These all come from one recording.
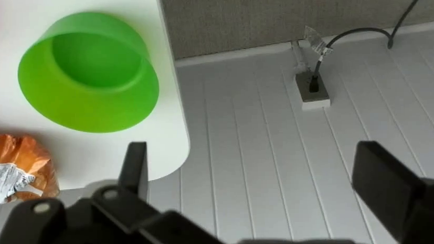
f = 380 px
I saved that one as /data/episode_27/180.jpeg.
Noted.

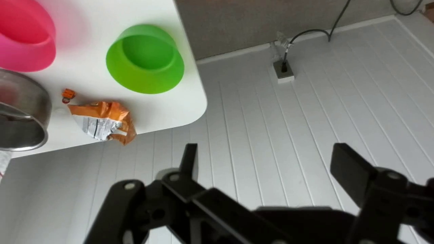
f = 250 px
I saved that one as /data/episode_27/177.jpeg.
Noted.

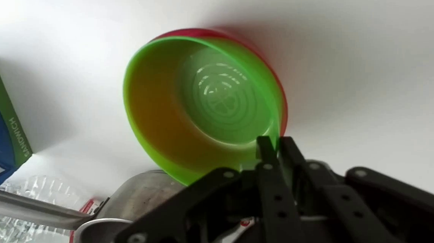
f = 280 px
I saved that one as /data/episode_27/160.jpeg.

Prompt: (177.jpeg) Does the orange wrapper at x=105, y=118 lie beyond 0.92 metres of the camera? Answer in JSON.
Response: {"estimate": false}

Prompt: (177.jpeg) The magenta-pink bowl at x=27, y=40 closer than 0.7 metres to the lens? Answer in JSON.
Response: {"estimate": true}

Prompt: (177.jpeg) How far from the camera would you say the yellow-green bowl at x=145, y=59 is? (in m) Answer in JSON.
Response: {"estimate_m": 0.434}

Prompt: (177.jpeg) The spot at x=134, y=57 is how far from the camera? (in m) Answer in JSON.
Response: {"estimate_m": 0.429}

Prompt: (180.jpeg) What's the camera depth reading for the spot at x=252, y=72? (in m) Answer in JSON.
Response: {"estimate_m": 1.260}

